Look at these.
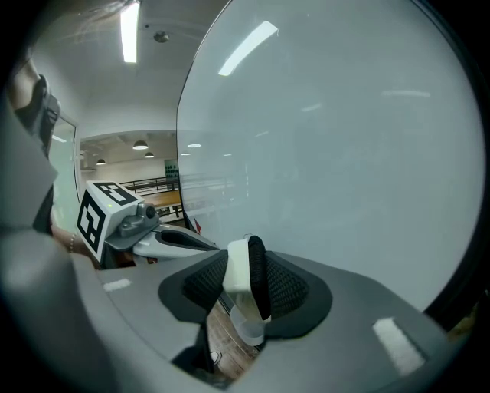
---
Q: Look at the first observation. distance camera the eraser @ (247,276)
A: 88 mm.
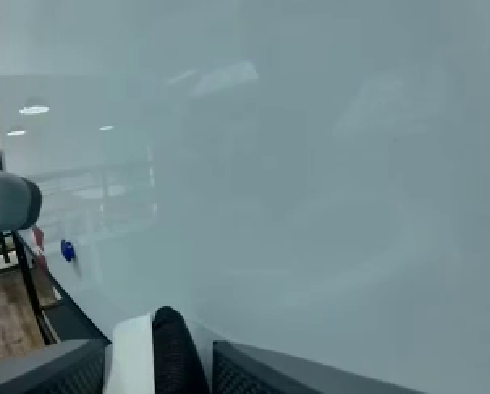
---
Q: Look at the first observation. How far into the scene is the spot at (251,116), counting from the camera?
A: 141 mm.
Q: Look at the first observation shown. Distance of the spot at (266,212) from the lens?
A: 147 mm.
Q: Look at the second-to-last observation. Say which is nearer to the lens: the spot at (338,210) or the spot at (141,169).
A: The spot at (338,210).
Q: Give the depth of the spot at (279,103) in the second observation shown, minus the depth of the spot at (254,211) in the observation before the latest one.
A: -77 mm.
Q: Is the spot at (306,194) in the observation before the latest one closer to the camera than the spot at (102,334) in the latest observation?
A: Yep.
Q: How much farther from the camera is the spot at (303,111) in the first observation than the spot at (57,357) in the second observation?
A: 32 mm.
